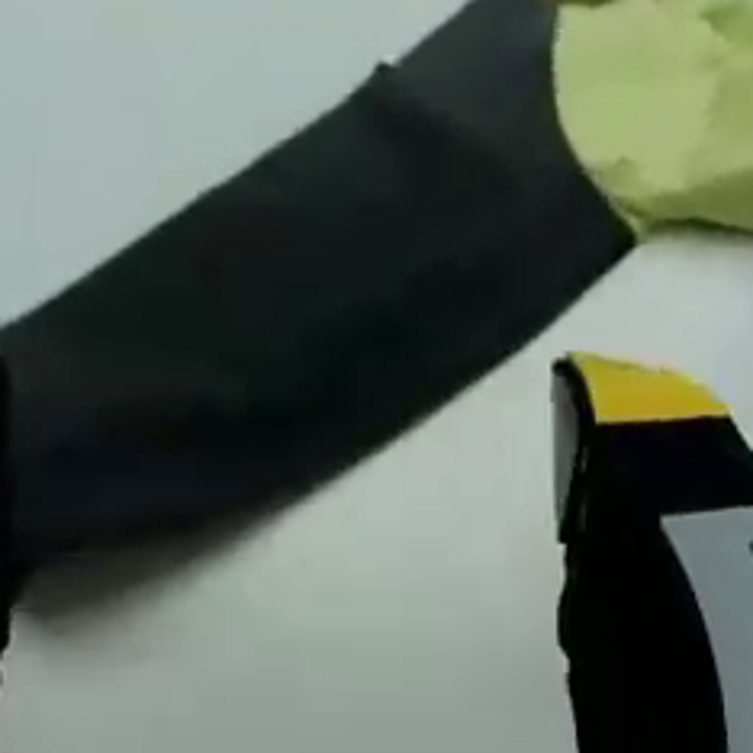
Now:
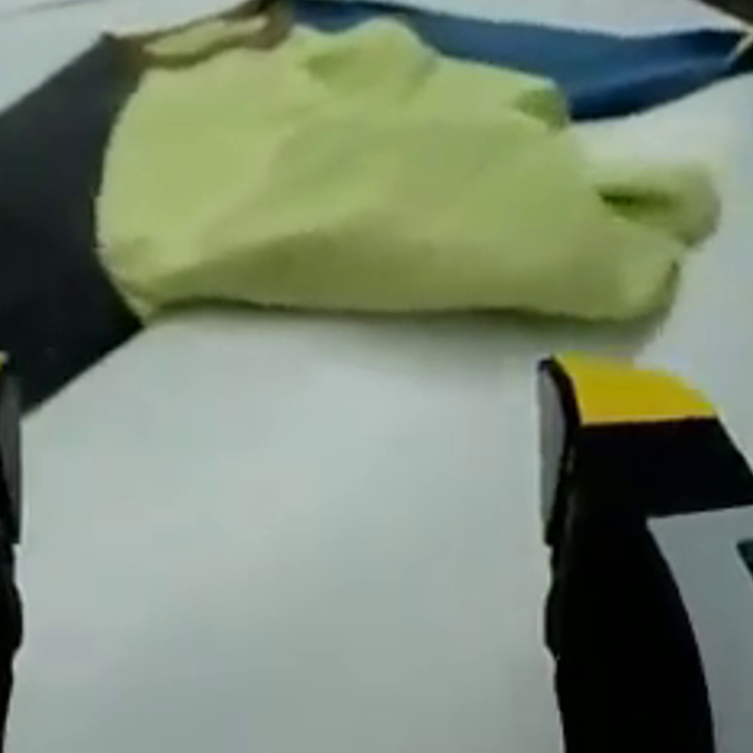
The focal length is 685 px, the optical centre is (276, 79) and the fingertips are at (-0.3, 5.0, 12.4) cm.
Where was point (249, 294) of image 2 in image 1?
[723, 217]
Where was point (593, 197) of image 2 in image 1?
out of view
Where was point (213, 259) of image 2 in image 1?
[702, 182]
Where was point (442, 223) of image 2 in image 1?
out of view
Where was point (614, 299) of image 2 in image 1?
out of view
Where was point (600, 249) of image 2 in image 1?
out of view
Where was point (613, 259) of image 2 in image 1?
out of view
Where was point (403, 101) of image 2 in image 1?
out of view
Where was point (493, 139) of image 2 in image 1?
out of view
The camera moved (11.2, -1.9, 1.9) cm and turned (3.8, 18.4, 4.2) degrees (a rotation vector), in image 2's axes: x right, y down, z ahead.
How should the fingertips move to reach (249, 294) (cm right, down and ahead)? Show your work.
In image 1: (723, 217)
Lens distortion: too large to triangulate
Estimated depth ~ 24.5 cm
Right of the camera ~ -1.0 cm
Down from the camera ~ 8.0 cm
Offset = (right, down, depth) - fingertips = (-1.0, 8.0, 24.5) - (-0.3, 5.0, 12.4) = (-0.7, 3.0, 12.1) cm
Would closing now pinch that exact spot? no
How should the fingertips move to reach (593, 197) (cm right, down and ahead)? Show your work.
In image 1: out of view, so can't triangulate
Estimated depth ~ 24.3 cm
Right of the camera ~ 12.3 cm
Down from the camera ~ 4.6 cm
Offset = (right, down, depth) - fingertips = (12.3, 4.6, 24.3) - (-0.3, 5.0, 12.4) = (12.6, -0.4, 11.9) cm
Would closing now pinch that exact spot? no
